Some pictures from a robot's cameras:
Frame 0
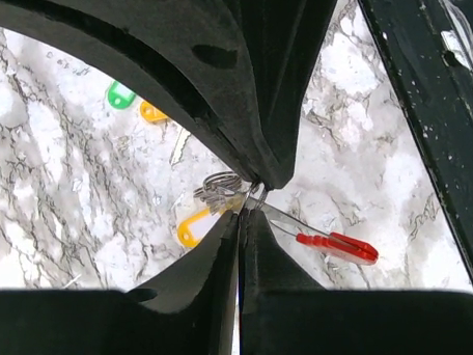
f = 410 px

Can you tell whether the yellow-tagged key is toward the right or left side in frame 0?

left

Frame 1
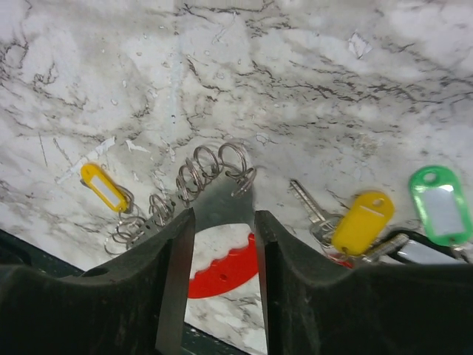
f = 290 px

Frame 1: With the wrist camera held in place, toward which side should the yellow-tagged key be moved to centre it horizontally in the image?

left

